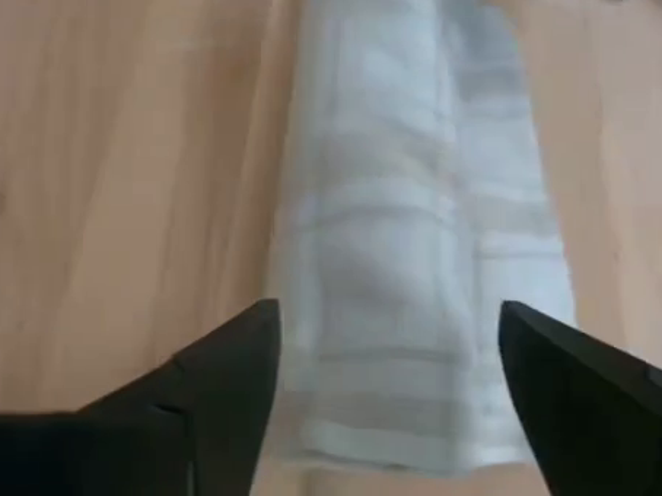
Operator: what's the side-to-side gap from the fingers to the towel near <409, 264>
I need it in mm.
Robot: Right: 11 millimetres.
